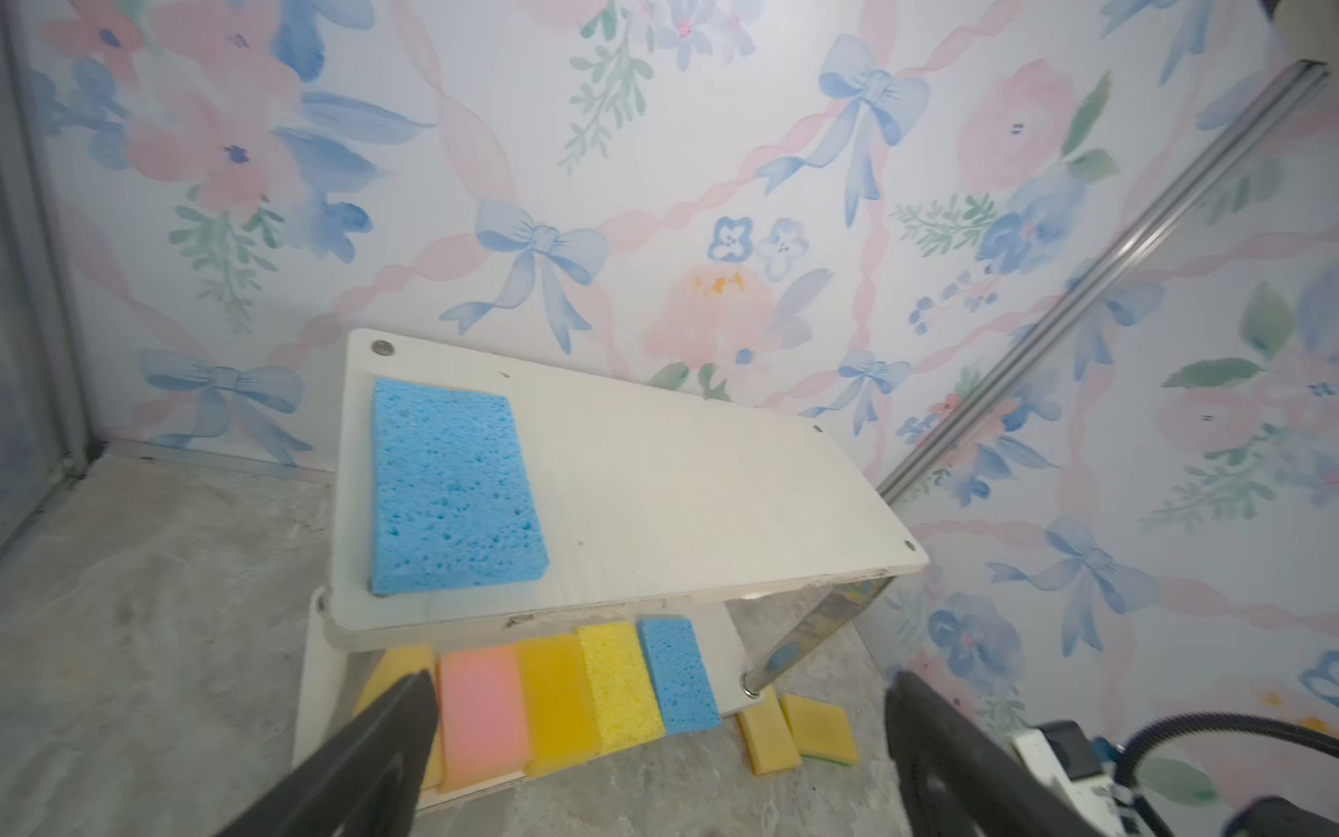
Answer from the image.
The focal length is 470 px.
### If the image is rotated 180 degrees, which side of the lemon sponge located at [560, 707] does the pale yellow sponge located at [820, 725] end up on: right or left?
Left.

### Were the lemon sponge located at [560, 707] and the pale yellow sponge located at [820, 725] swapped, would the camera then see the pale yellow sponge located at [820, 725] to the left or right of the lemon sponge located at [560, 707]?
Left.

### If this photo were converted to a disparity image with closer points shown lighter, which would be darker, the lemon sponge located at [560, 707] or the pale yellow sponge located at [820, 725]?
The pale yellow sponge.

